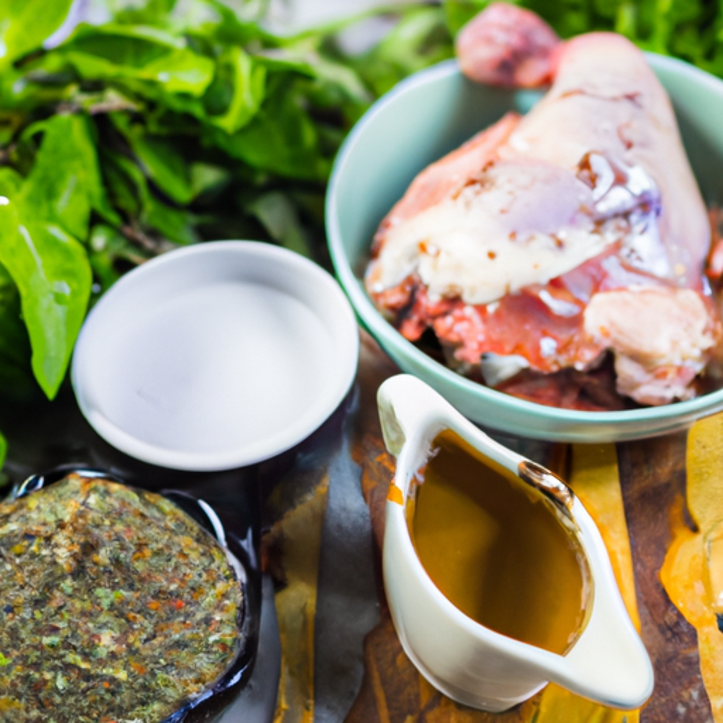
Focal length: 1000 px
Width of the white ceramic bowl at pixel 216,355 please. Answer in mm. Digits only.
92

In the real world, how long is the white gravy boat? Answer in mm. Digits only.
97

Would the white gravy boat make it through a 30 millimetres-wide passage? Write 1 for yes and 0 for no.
0

